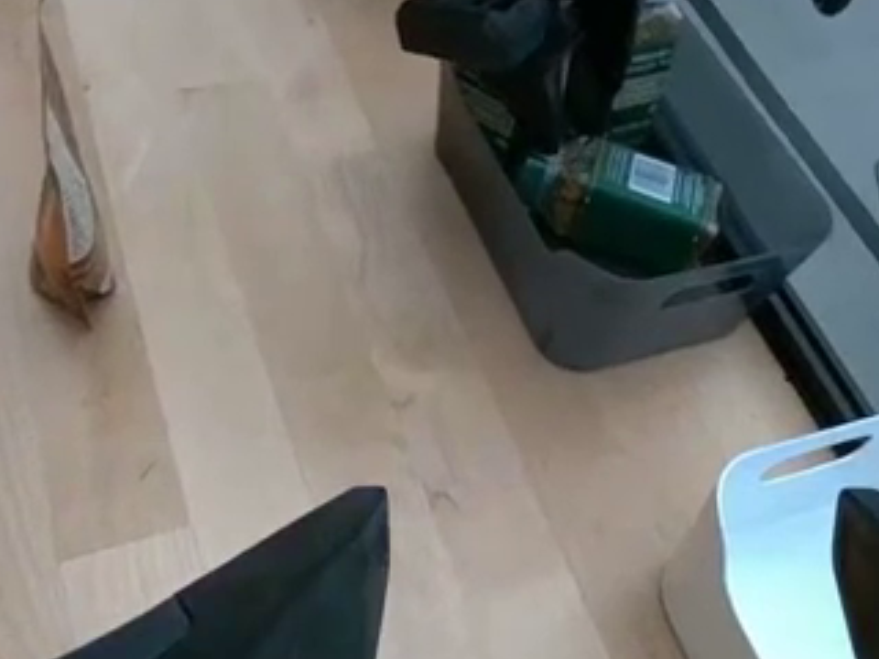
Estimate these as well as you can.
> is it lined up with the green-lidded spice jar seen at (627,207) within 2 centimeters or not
no
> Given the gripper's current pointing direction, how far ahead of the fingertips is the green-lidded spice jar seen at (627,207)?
around 34.7 centimeters
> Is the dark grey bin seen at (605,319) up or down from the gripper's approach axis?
down
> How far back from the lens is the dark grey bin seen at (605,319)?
around 40.2 centimeters
